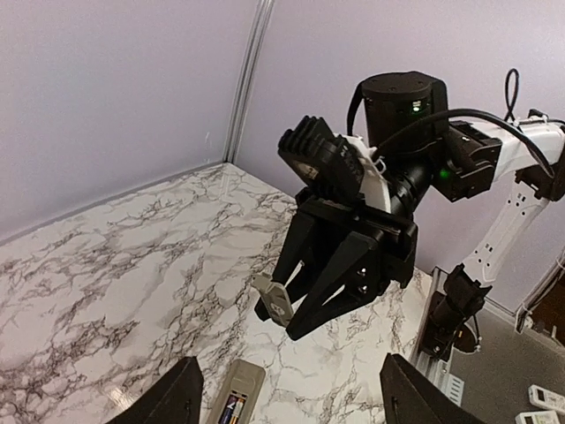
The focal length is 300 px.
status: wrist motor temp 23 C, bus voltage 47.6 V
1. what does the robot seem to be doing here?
handling a small part, maybe a case's cover
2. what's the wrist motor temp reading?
23 C
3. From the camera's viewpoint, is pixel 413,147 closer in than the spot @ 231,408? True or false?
True.
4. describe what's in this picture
A black and white robot arm holds a small light-coloured piece over a white marble-patterned table, with a grey case lying near the dark fingers at the bottom edge of the view.
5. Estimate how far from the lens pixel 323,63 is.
~72.2 cm.
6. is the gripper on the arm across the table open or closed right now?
closed on a small object
